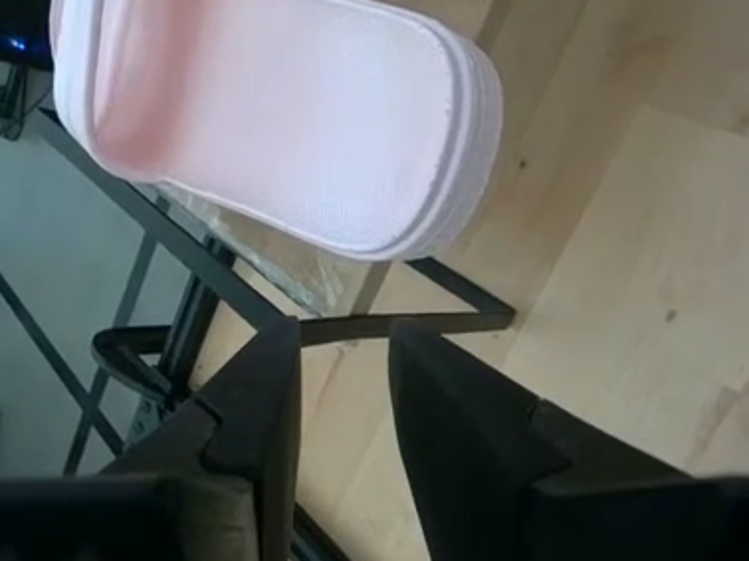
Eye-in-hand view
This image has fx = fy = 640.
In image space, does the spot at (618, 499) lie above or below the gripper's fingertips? In the image, the spot at (618, 499) is below the gripper's fingertips.
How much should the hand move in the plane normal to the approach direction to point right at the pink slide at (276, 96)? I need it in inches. Shift 0.6 in left and 1.0 in up.
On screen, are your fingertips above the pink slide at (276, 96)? No.
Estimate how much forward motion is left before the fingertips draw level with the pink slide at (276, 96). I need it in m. Looks like 0.127 m.
